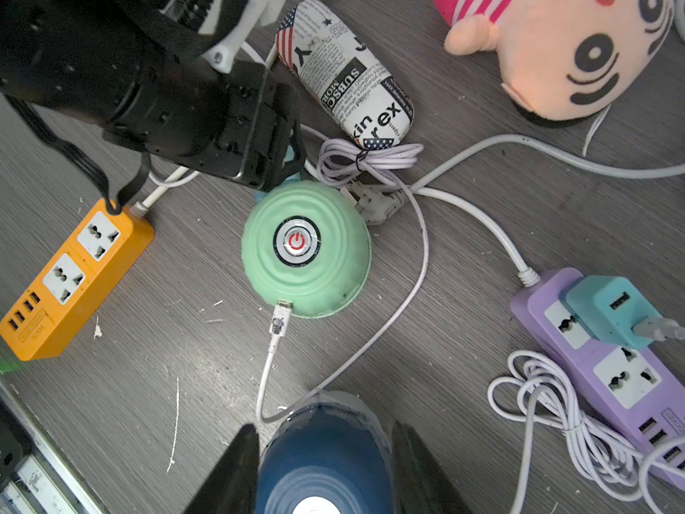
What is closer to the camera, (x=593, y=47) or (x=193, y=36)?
(x=193, y=36)

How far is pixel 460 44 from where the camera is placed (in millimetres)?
263

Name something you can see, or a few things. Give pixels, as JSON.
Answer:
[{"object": "charging cable", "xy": [280, 319]}]

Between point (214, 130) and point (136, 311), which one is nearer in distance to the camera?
point (214, 130)

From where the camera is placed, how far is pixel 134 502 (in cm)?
29.7

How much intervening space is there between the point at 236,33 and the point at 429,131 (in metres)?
0.204

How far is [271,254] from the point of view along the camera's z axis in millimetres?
192

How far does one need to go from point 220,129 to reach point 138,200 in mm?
193

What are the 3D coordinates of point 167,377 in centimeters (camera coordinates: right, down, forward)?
(-16.7, 10.7, 30.7)

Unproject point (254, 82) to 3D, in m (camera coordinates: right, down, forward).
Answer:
(-0.052, -0.096, 0.189)

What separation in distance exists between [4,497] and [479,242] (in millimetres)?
503

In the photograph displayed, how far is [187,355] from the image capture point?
0.307 m

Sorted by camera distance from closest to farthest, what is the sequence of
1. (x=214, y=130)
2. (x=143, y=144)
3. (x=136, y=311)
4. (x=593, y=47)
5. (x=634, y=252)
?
(x=143, y=144) → (x=214, y=130) → (x=593, y=47) → (x=634, y=252) → (x=136, y=311)

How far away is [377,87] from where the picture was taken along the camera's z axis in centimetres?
27.4

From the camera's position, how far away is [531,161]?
298 mm

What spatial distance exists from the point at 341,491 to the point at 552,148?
0.975ft

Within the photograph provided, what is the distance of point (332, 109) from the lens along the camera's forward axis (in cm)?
28.3

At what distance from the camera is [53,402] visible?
0.315 meters
